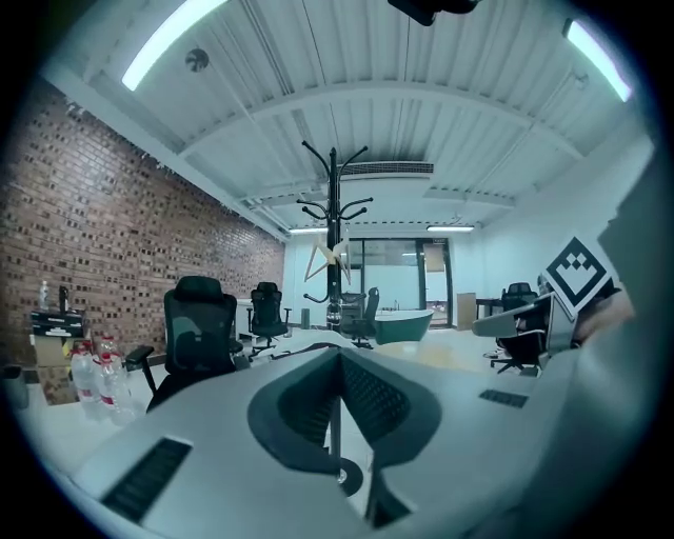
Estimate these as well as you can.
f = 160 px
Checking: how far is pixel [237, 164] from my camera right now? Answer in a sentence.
It's about 3.07 metres away.
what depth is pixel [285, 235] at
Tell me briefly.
Roughly 6.92 metres.
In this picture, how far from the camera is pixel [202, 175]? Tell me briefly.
Estimated at 2.77 metres.
